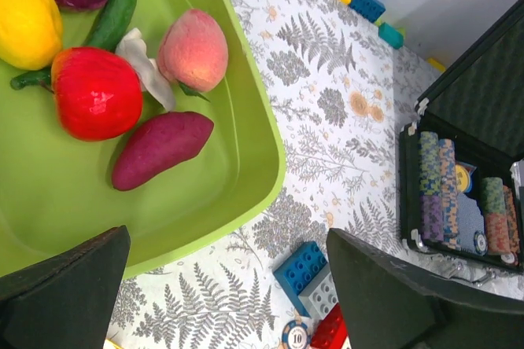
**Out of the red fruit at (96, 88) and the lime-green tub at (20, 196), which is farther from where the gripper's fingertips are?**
The lime-green tub.

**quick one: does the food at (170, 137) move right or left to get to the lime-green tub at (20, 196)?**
Left.

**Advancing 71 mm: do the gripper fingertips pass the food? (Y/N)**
N.

